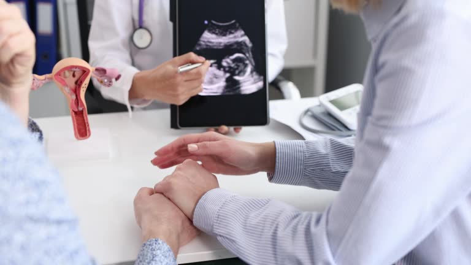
Q1. Seen from the camera, which is farther off, the shirt cuff at pixel [210, 208] or the uterus anatomical model at pixel [76, 88]?
A1. That's the uterus anatomical model.

Q2. Seen from the camera, which is farther off, the blood pressure monitor at pixel [344, 104] or the spot at [346, 227]?
A2. That's the blood pressure monitor at pixel [344, 104].

Q3. Seen from the camera, which is farther off, the spot at [366, 151] or the spot at [186, 38]?
A3. That's the spot at [186, 38].

Q4. If I'm looking through this camera, how far away is the spot at [405, 1]?
A4. 39.4 inches from the camera.

Q5. How far apart, point to point, are the uterus anatomical model at pixel [76, 88] and the shirt cuff at pixel [210, 208]?
A5. roughly 15.0 inches

